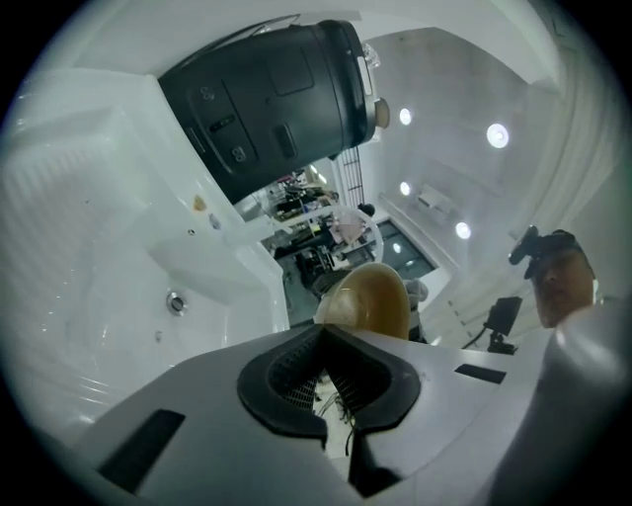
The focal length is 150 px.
Prompt: Can you tell me which is farther away, pixel column 273, row 341 or the bowl near column 370, row 296?
(A) the bowl near column 370, row 296 (B) pixel column 273, row 341
Response: (A)

Prompt: In this image, which is closer: pixel column 263, row 272 or pixel column 423, row 229?
(A) pixel column 263, row 272 (B) pixel column 423, row 229
Response: (A)

Prompt: Depth order question: does pixel column 387, row 179 come after pixel column 408, row 195 going away from the camera?
(A) Yes (B) No
Response: (A)

Prompt: For pixel column 248, row 312 and pixel column 384, row 304, which is farther from the camera?
(A) pixel column 384, row 304 (B) pixel column 248, row 312
Response: (B)

Prompt: What's the spatial distance between pixel column 248, row 312 and the bowl near column 370, row 296?
(A) 39.9 cm (B) 5.0 cm (C) 19.9 cm (D) 9.9 cm
Response: (A)

Prompt: Measure the straight-line distance from pixel column 263, row 272 to pixel column 387, row 179.
(A) 1139.2 cm (B) 413.6 cm (C) 249.2 cm (D) 686.4 cm
Response: (D)

